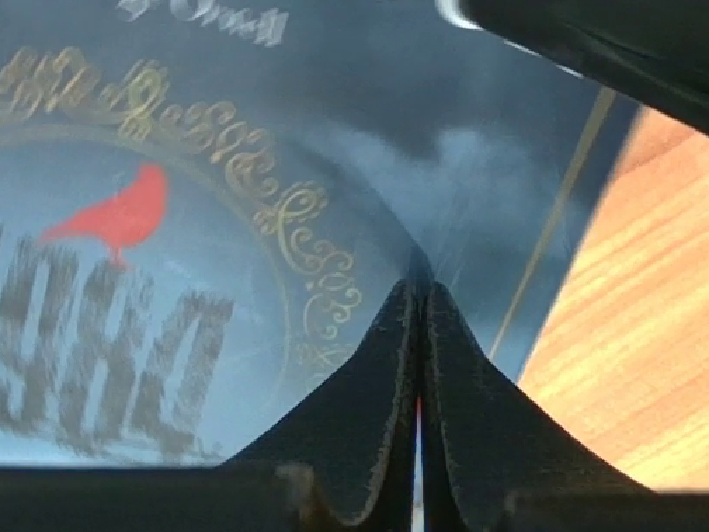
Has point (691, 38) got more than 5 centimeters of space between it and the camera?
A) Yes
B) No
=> A)
